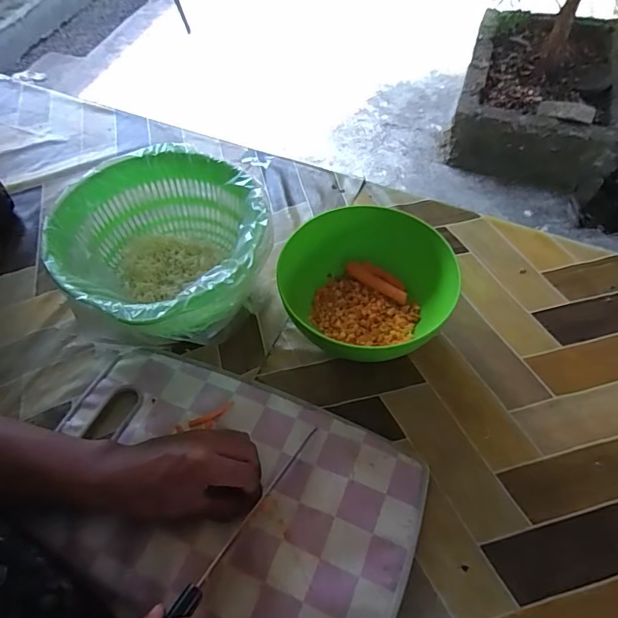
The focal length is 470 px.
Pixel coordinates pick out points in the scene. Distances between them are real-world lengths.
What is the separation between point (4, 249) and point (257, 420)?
0.39 metres

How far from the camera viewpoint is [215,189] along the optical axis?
568 mm

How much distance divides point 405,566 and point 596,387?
28.2cm

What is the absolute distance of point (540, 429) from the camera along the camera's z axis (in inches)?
18.91

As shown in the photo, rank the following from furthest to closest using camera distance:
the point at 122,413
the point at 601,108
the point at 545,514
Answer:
the point at 601,108
the point at 122,413
the point at 545,514

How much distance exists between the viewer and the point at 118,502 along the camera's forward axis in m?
0.40

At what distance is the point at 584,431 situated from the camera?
47.5 centimetres

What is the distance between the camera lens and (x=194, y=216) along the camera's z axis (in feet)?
1.96

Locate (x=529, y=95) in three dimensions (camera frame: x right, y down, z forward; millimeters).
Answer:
(946, -914, 2013)

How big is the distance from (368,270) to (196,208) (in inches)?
8.97

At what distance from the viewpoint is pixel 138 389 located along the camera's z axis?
50.1 centimetres

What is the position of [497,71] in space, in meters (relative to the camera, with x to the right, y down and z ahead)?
(0.866, -1.093, 2.164)

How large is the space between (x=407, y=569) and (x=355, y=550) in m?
0.05

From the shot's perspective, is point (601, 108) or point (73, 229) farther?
point (601, 108)

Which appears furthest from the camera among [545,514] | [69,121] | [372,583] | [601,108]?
[601,108]

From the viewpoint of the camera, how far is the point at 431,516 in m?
0.43

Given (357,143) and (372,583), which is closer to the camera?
(372,583)

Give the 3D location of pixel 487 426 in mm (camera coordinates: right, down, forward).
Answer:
(183, 120, 481)

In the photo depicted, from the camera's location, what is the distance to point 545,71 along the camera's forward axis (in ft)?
7.15

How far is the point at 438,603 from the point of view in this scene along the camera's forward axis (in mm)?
396

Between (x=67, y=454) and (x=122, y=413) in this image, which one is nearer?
(x=67, y=454)

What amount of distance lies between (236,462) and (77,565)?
0.531 feet

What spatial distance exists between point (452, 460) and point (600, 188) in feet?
6.73
